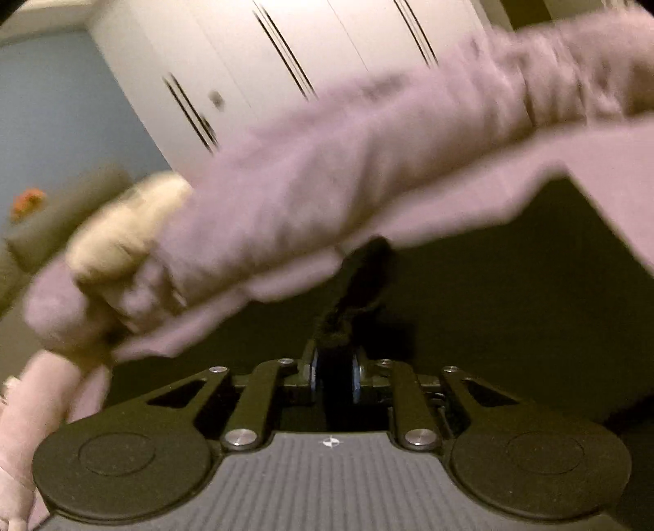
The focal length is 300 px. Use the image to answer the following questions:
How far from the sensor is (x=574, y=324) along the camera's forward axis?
14.2cm

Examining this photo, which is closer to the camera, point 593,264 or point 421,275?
point 593,264

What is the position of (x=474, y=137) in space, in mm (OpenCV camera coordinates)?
(190, -185, 344)

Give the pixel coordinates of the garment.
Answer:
(360, 281)

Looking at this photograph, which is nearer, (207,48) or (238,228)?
(238,228)

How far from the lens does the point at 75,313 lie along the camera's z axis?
44.0 centimetres

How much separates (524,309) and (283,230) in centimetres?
30.6

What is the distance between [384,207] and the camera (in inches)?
15.46

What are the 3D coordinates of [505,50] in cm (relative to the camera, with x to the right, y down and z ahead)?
(27.6, -35.9, 32.3)

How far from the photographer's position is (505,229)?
229mm

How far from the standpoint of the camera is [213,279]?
17.05 inches

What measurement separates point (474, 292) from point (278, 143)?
0.575 meters

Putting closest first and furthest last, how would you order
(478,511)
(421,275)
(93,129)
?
(478,511), (421,275), (93,129)

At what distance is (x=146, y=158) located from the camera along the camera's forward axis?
1.839 metres

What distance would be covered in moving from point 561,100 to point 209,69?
81.39 inches

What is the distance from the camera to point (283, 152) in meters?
0.468

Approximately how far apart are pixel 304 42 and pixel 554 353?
201.4 cm

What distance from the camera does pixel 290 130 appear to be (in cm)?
63.6
